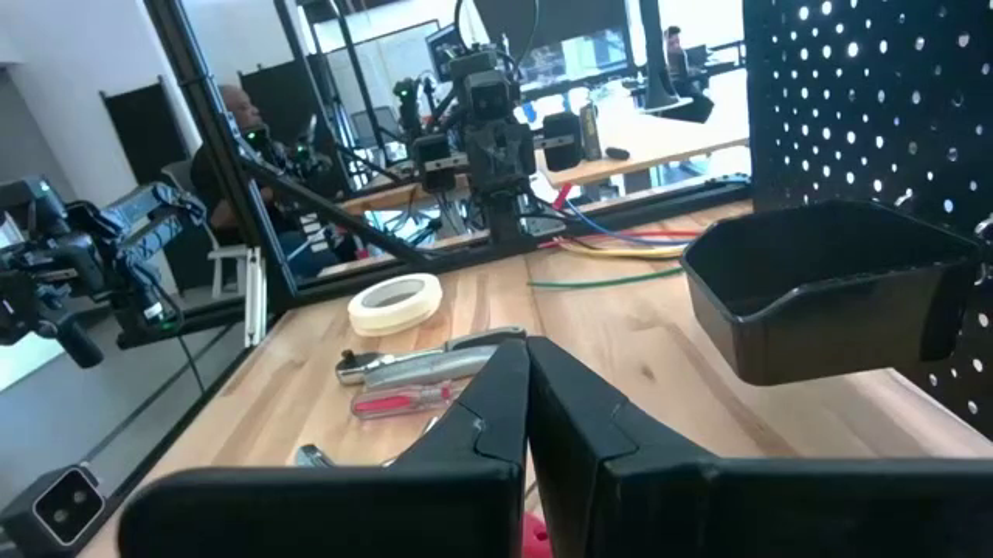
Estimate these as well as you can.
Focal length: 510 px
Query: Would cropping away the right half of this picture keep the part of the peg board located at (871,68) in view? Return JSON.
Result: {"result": "no"}
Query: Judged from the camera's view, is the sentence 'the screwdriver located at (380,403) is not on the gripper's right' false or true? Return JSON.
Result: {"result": "true"}
